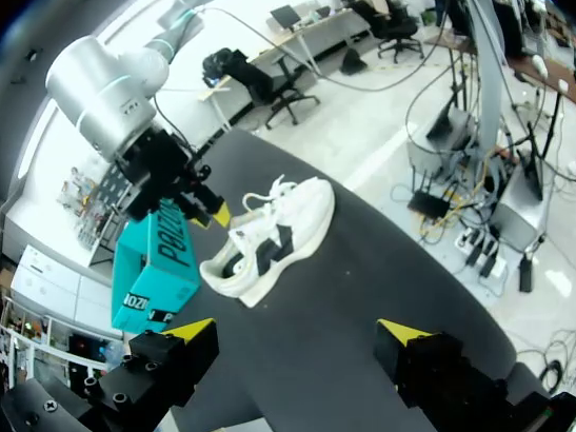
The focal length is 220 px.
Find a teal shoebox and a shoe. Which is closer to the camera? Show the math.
Teal shoebox: at (155, 272), depth ≈ 42.0 cm
Shoe: at (279, 233), depth ≈ 37.3 cm
Depths: 37.3 < 42.0
Closer: shoe
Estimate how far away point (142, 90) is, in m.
0.193
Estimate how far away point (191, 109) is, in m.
2.437
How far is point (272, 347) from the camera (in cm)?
36.0
